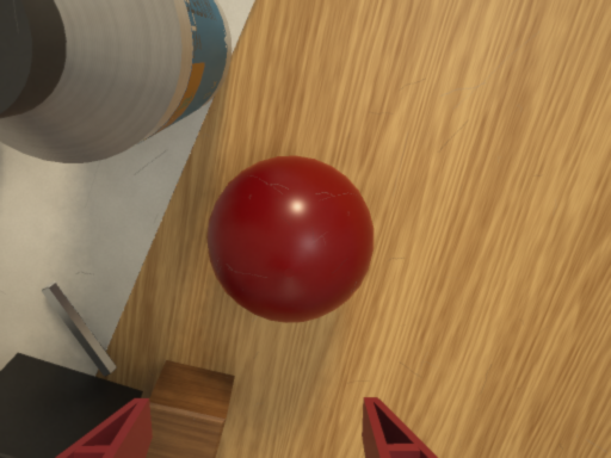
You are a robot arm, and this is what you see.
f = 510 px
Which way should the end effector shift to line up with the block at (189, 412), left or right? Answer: left
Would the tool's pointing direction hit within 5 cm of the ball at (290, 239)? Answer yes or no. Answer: yes
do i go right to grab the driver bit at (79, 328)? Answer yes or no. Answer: no
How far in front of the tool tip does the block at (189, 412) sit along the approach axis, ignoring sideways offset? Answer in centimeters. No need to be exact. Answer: 9 cm
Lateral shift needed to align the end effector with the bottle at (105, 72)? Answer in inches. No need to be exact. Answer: left 1 in
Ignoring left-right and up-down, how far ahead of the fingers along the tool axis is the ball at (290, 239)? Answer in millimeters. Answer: 52 mm
